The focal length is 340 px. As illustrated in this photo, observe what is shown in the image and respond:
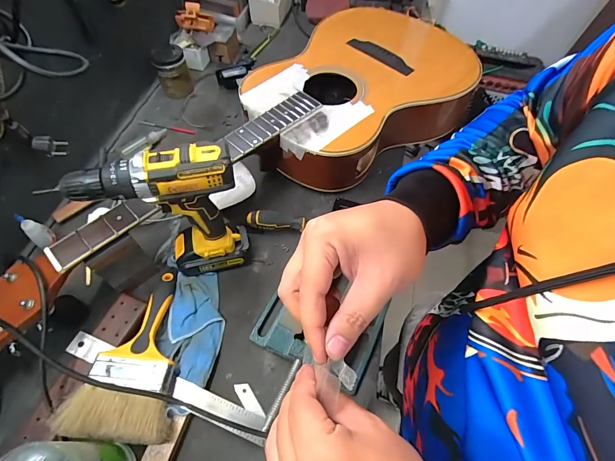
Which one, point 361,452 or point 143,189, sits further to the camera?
point 143,189

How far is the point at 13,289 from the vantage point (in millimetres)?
424

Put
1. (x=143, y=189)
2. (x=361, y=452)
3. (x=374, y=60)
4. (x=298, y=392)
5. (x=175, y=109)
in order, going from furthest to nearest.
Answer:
(x=175, y=109), (x=374, y=60), (x=143, y=189), (x=298, y=392), (x=361, y=452)

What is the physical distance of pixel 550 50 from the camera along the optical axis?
3.425 ft

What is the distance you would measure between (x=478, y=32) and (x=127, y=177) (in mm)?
1175

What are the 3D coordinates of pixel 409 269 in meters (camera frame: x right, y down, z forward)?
(0.069, 0.026, 0.229)

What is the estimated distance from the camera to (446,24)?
1.13 meters

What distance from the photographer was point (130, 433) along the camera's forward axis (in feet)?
1.26

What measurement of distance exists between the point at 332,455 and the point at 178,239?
1.405ft

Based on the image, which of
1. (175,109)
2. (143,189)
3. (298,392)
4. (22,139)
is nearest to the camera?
(298,392)

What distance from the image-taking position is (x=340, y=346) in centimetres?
22.1

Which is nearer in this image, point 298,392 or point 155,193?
point 298,392

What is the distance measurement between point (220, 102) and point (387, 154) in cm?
39.4

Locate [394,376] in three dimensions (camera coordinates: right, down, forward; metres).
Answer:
(0.139, 0.234, 0.548)

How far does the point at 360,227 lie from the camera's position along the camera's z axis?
0.23 metres

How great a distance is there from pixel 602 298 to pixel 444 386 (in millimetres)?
146

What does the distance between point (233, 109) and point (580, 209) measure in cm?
67.9

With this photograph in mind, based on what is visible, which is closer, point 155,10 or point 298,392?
point 298,392

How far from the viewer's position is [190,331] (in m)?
0.49

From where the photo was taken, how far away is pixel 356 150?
55.2 cm

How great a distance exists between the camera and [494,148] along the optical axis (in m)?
0.31

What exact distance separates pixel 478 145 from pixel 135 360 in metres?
0.47

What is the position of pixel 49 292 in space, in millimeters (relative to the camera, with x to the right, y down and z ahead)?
(-316, 75, 418)
